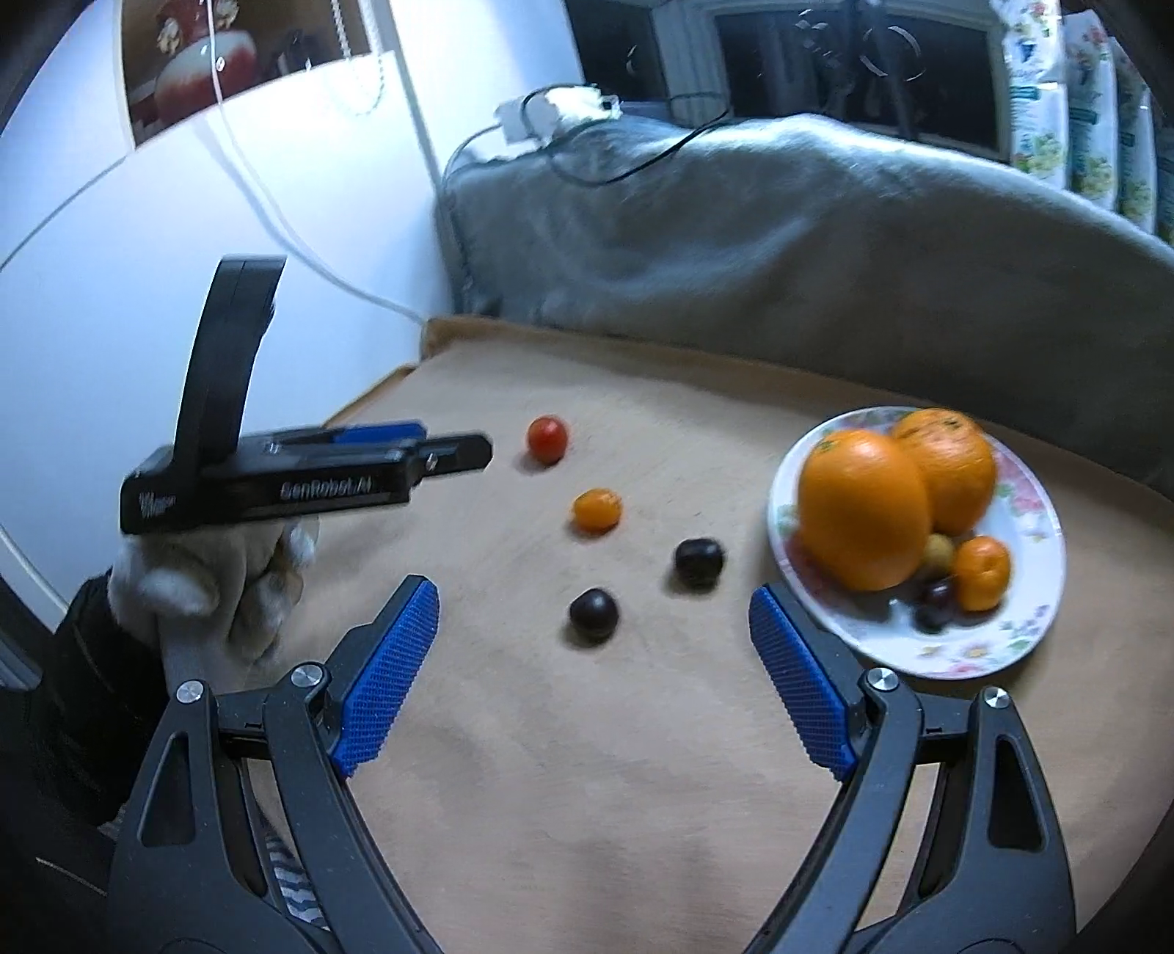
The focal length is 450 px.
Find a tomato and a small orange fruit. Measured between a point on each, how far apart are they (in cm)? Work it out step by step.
Tomato: pixel (548, 435), depth: about 30.9 cm
Small orange fruit: pixel (596, 511), depth: about 25.7 cm
Gap across the image: about 5.7 cm
Depth gap = 30.9 - 25.7 = 5.2 cm
Straight-line distance = sqrt(gap across the image^2 + depth gap^2) = sqrt(5.7^2 + 5.2^2) = 7.7 cm
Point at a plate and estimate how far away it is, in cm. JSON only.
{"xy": [874, 624], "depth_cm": 16.7}
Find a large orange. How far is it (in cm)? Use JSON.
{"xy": [862, 501], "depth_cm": 15.5}
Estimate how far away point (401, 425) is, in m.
0.261
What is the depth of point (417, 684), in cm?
20.4
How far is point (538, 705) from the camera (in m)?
0.188
